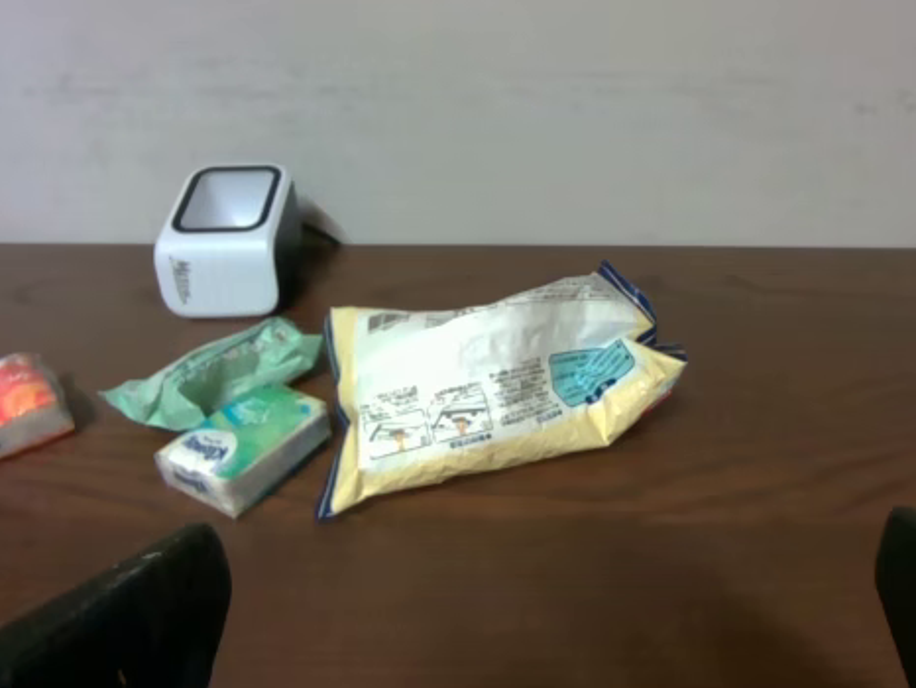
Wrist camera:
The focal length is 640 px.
Would moving the orange pack leftward in the camera view bring it horizontally closer to the light green wrapper?
no
Suppose the picture is reflected across a vertical line. Would the orange pack then sit to the right or left of the light green wrapper?
right
